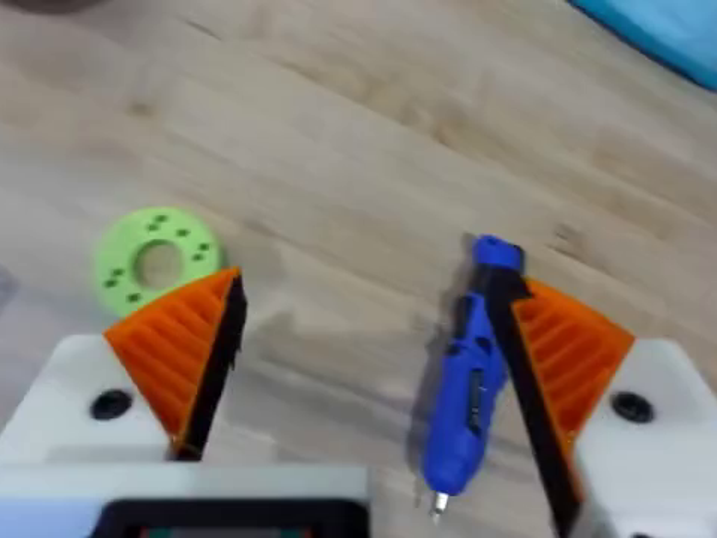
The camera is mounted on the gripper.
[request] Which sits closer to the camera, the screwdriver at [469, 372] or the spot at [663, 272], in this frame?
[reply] The screwdriver at [469, 372]
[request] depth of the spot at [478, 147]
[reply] ~0.484 m
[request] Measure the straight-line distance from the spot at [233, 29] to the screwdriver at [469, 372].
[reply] ~0.339 m
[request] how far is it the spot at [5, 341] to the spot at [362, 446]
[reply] ~0.272 m
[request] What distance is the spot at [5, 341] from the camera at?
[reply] ~0.388 m
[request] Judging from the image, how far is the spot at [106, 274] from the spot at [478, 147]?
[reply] ~0.322 m
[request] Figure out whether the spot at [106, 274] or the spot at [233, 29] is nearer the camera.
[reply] The spot at [106, 274]
